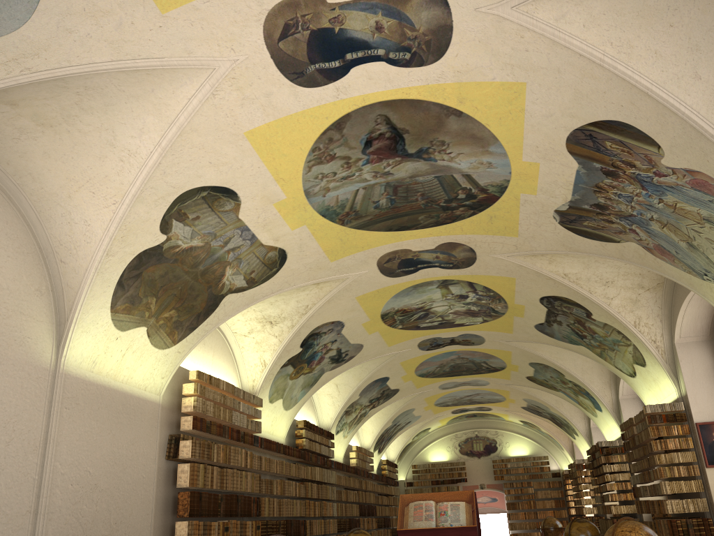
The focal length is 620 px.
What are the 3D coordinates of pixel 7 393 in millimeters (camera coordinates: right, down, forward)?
(-4965, 1602, 8778)

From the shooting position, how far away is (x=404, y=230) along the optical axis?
44.6 feet

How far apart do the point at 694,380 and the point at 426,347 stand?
9725 mm

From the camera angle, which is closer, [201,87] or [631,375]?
[201,87]

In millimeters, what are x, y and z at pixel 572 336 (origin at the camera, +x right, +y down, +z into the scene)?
(6490, 1694, 18593)

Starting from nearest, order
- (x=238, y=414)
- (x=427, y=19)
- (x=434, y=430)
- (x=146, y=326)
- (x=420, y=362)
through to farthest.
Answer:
(x=427, y=19) → (x=146, y=326) → (x=238, y=414) → (x=420, y=362) → (x=434, y=430)

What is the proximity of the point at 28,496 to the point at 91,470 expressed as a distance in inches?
54.1

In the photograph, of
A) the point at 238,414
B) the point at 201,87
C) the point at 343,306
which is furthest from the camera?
the point at 343,306

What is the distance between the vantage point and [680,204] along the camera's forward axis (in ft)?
32.0

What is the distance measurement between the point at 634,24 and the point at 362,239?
24.2 ft

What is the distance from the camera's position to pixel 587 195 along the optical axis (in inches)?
432

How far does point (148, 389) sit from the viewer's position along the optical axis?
12.3m

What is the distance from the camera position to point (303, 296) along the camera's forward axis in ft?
51.7

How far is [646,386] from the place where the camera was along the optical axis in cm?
1715

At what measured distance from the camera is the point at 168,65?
25.9ft

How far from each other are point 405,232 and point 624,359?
26.3 ft

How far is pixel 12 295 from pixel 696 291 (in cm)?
1157

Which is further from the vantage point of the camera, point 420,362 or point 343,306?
point 420,362

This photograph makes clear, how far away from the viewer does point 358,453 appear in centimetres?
2787

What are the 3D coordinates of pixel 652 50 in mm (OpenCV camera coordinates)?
(3649, -2837, 7640)

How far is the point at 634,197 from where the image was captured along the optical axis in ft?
33.9

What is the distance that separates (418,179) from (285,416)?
34.9ft

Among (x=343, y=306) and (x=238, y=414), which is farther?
(x=343, y=306)
